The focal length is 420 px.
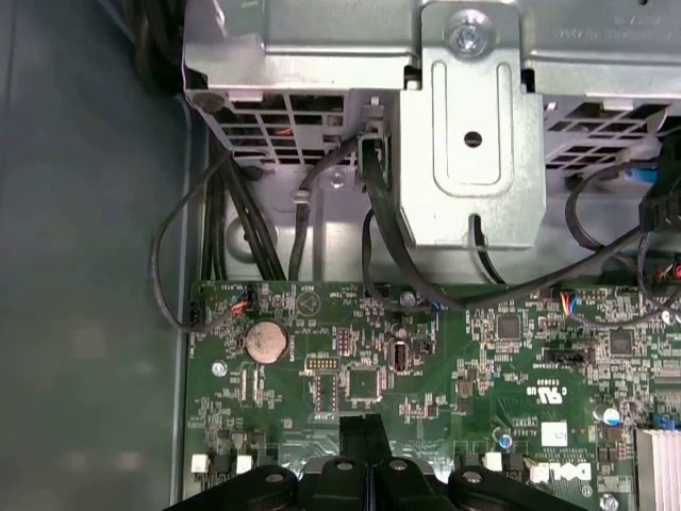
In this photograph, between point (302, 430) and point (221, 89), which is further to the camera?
point (302, 430)

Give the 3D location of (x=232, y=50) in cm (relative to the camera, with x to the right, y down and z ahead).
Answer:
(-3.6, -7.1, 14.2)

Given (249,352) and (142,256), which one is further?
(249,352)

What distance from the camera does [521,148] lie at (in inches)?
5.46

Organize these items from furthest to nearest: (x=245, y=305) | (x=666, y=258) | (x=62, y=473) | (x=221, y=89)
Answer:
(x=666, y=258), (x=245, y=305), (x=221, y=89), (x=62, y=473)

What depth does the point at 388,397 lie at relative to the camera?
0.211 meters

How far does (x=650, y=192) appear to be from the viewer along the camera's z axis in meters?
0.174

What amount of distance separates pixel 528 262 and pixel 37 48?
227 millimetres

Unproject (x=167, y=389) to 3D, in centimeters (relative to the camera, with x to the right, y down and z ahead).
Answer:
(-7.9, 6.0, 19.5)

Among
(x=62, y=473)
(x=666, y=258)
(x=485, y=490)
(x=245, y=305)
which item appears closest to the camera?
(x=485, y=490)

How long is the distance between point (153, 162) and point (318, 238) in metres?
0.092

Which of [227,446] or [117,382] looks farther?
[227,446]

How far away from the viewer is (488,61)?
0.141 meters

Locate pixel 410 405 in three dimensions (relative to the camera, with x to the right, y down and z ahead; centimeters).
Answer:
(3.6, 7.3, 21.1)

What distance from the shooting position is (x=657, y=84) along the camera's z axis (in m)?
0.144

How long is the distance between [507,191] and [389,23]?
69mm

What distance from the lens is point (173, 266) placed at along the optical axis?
0.654 feet

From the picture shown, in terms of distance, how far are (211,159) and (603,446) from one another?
0.247 meters

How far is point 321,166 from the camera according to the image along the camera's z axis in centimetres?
21.6

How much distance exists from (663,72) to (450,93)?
75 mm

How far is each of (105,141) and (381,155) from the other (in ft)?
0.319

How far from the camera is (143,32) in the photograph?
0.466ft

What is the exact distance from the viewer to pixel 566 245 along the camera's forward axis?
232 mm
